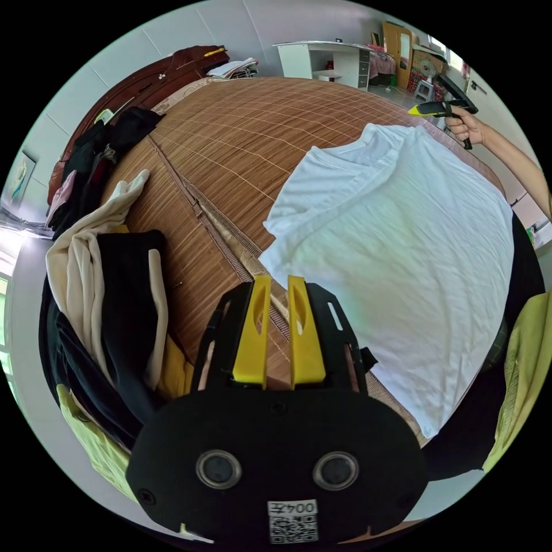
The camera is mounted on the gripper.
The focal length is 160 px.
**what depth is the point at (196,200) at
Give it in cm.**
34.0 cm

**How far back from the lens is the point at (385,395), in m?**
0.171 m

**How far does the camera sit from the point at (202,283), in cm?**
29.2 cm

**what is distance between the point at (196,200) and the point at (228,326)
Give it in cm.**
38.2 cm

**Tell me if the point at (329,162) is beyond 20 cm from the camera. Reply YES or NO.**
YES

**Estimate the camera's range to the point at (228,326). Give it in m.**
0.081 m

